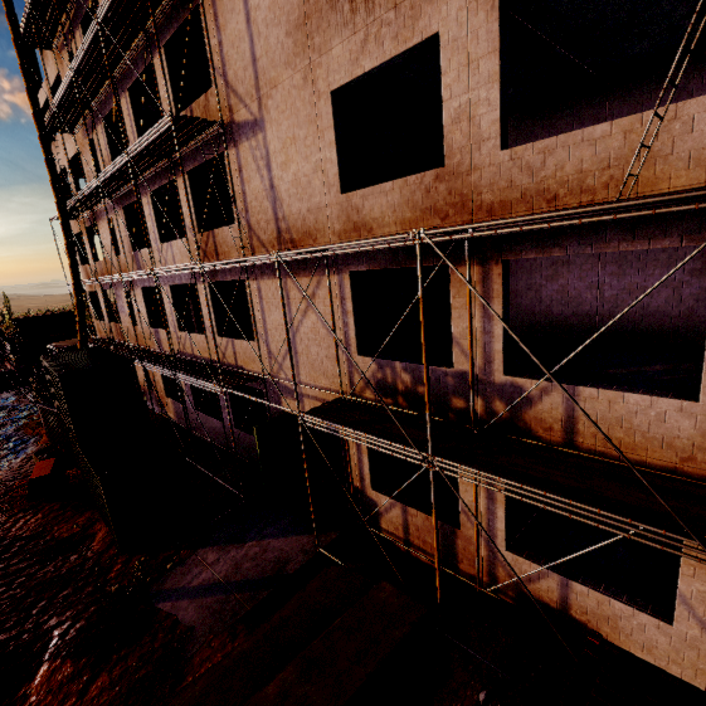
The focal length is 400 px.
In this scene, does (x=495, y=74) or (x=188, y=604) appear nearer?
(x=495, y=74)

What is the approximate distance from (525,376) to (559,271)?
8283 mm

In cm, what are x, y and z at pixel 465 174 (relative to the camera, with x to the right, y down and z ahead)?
(205, -328, 747)

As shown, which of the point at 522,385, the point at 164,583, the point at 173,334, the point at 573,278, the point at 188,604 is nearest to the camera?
the point at 522,385

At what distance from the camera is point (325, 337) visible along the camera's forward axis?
451 inches

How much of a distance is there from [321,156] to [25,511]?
17.0m

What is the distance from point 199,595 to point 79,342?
54.7 feet

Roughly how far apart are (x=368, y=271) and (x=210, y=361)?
883 centimetres

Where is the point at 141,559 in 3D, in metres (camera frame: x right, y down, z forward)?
(-6.23, 6.07, 11.70)

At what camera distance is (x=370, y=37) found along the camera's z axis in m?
8.21

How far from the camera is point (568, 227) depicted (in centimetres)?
626

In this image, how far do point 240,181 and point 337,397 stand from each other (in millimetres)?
7316

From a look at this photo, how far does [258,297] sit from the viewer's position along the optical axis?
13439 millimetres

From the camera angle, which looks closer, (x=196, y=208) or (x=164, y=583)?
(x=164, y=583)

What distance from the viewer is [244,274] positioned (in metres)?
13.7

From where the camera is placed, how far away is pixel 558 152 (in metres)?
6.34

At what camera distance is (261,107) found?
36.4ft

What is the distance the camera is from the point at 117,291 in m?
24.6

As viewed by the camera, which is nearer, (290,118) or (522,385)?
(522,385)

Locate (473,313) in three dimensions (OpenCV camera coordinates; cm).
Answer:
(238, -77, 799)

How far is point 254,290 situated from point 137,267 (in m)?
11.2

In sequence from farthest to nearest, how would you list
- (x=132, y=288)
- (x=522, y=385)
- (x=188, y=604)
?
(x=132, y=288)
(x=188, y=604)
(x=522, y=385)

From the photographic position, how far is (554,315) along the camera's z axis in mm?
14598
